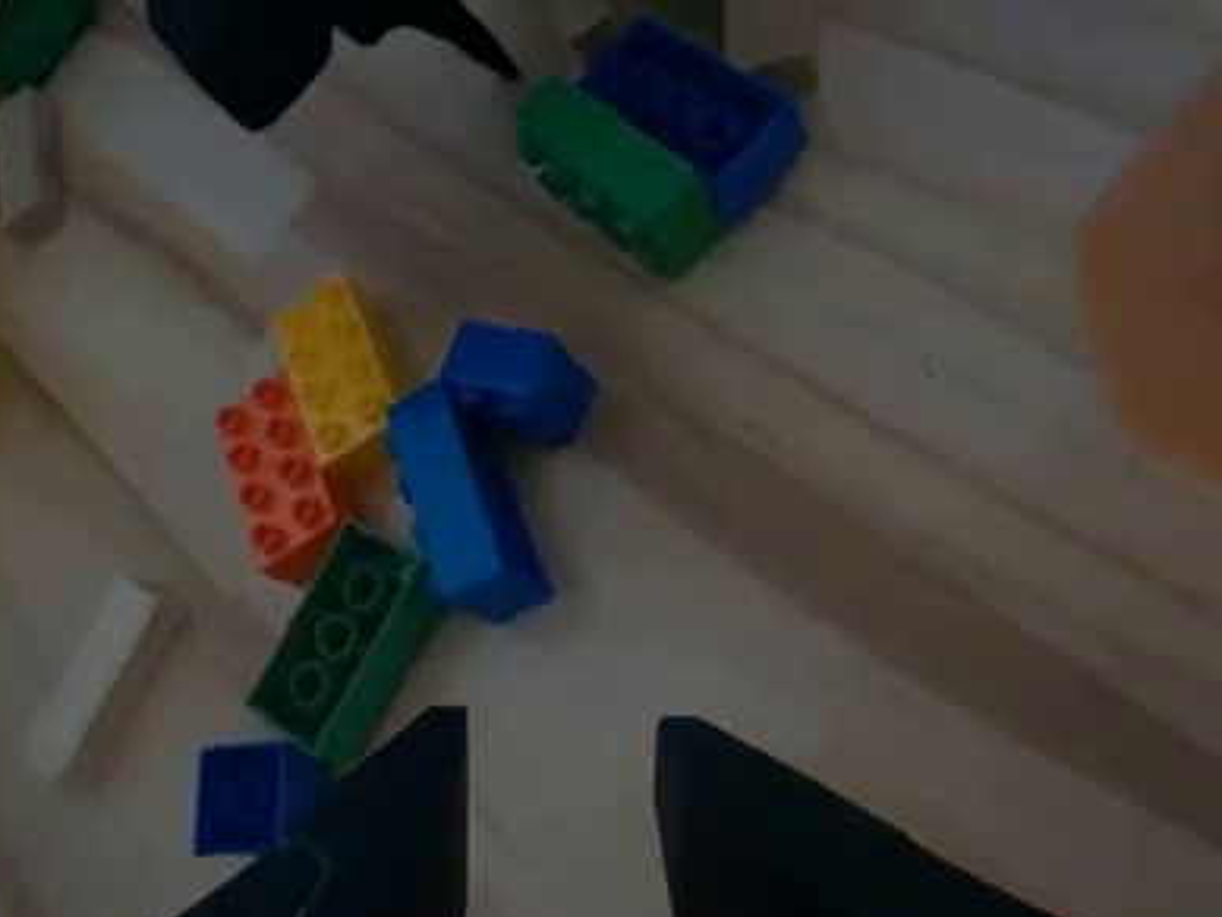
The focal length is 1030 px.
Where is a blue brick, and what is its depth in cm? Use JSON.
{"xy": [470, 530], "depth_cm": 27.3}
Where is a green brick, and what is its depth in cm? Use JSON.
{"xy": [609, 171], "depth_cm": 28.4}
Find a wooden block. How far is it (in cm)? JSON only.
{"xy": [20, 121], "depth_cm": 47.0}
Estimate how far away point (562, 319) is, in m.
0.316
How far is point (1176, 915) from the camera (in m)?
0.208
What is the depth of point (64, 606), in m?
0.385
